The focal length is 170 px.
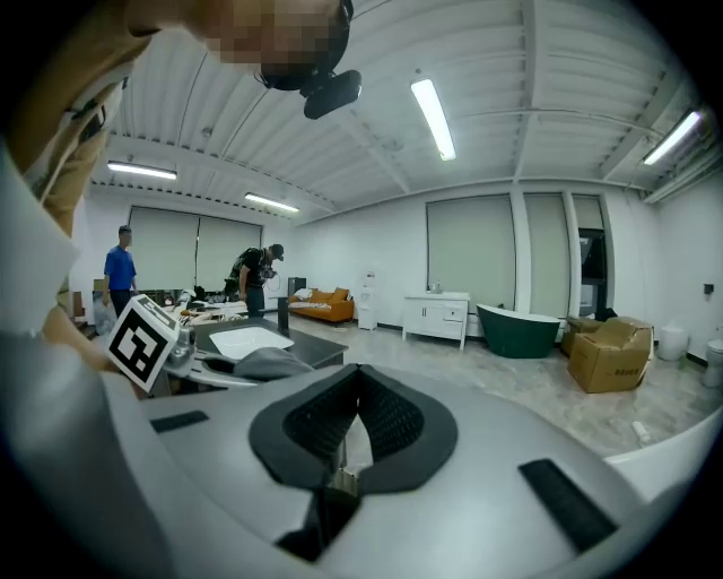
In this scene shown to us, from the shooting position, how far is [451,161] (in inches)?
83.99

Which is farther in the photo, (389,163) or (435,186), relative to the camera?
(435,186)

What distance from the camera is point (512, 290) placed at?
7.496ft

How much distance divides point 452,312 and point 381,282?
1.62 m

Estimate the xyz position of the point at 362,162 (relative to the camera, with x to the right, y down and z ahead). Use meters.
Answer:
(0.022, -1.910, 2.369)

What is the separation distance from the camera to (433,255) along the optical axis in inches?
119.41

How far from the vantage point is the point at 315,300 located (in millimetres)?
4334

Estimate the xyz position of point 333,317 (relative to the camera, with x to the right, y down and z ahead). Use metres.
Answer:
(-0.571, 0.723, 3.548)

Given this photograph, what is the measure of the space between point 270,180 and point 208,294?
327.7 centimetres

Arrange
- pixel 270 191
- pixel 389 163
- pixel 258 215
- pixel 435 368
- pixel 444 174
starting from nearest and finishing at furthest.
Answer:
pixel 435 368
pixel 389 163
pixel 444 174
pixel 270 191
pixel 258 215

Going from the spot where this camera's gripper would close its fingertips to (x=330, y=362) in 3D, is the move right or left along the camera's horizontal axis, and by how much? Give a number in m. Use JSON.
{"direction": "left", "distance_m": 0.107}

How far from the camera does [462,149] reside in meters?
1.84

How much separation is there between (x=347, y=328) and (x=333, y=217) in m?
2.83

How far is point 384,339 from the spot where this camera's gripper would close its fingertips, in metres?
2.90

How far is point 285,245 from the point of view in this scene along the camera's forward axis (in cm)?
495.0

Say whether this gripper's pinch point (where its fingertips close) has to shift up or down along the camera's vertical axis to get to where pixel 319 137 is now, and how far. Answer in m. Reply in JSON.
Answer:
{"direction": "up", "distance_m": 1.955}

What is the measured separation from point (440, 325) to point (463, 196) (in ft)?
7.56

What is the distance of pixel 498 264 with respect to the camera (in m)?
2.41

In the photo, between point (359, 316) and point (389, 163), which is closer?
point (389, 163)

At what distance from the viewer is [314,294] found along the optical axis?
14.624 ft

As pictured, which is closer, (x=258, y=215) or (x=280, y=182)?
(x=280, y=182)

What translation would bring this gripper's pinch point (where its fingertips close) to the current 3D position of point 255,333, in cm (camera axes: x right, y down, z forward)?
(-54.6, 21.1, 69.3)

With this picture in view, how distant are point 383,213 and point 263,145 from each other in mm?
2557

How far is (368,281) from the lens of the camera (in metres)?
3.44

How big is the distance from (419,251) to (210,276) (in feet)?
16.45

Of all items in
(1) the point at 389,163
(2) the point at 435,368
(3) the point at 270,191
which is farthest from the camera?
(3) the point at 270,191

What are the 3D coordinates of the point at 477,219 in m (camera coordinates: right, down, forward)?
(2.059, -1.116, 2.572)
